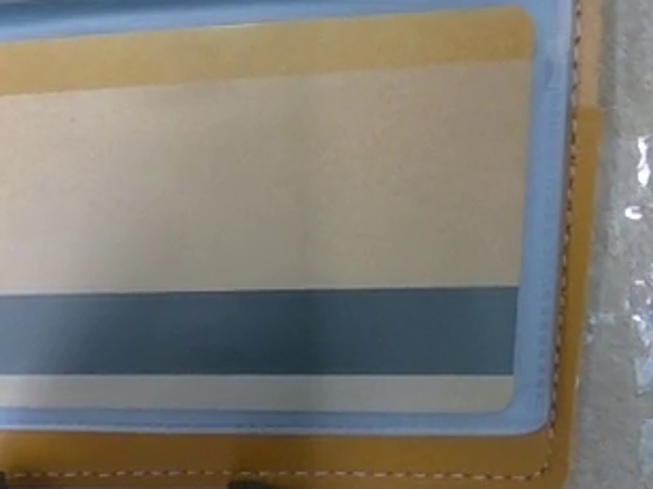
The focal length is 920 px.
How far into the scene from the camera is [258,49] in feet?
0.398

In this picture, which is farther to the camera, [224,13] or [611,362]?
[611,362]

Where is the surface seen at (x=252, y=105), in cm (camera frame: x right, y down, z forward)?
(-1.0, -1.8, 12.3)

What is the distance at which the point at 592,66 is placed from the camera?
0.132 meters

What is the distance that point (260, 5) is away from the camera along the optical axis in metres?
0.120

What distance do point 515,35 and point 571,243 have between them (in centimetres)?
3.1

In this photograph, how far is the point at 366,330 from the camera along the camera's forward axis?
0.131m

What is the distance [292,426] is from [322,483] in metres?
0.013

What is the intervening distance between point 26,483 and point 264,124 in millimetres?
72

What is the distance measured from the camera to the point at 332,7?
0.120 meters

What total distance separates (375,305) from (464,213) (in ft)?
0.056

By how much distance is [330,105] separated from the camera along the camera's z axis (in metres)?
0.123

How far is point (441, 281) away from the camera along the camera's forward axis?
5.08 inches

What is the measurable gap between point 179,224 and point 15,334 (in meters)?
0.030

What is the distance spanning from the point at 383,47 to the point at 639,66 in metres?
0.035

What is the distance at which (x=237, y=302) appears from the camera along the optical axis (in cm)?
13.0

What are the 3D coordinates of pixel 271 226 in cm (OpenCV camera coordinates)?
(-0.8, -0.2, 12.7)

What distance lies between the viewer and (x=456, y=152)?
125mm

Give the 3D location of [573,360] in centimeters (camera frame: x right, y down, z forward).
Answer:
(3.5, 1.7, 14.0)
